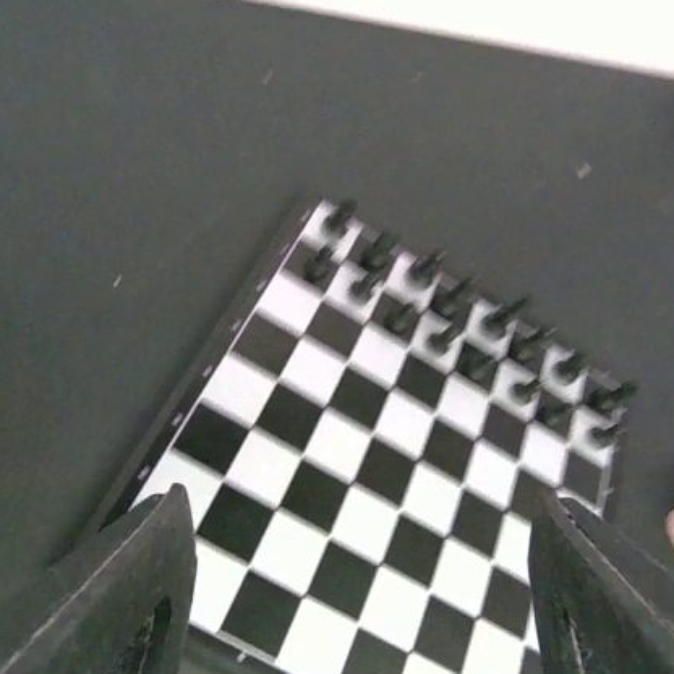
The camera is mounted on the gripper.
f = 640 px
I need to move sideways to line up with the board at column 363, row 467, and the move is 0.002 metres to the left.
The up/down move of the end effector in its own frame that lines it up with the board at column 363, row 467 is 0.162 metres down.
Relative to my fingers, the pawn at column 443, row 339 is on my right.
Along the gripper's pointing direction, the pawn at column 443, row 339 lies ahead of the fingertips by 0.287 metres.
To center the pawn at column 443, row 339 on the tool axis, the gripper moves 0.048 metres to the right and 0.121 metres down.
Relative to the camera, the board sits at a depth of 0.357 metres.
